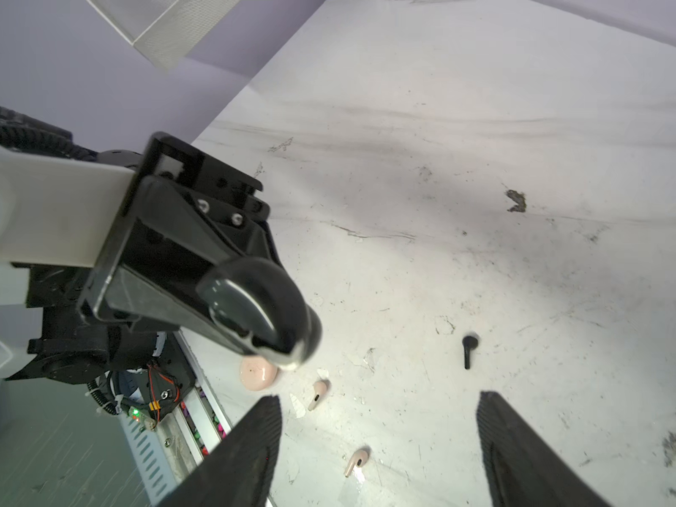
> sideways move needed to align with the case near x=257, y=302? Reply in plain English.
It comes to 4.1 cm left.
> If we only count the gripper's forward direction, how far is the case near x=257, y=302 from the fingertips? Reply in plain English.
About 1.6 cm along the axis.
> by how far is the case near x=257, y=302 above or below the gripper axis in the wrist cam image
Reply in plain English.
Approximately 2.9 cm up.
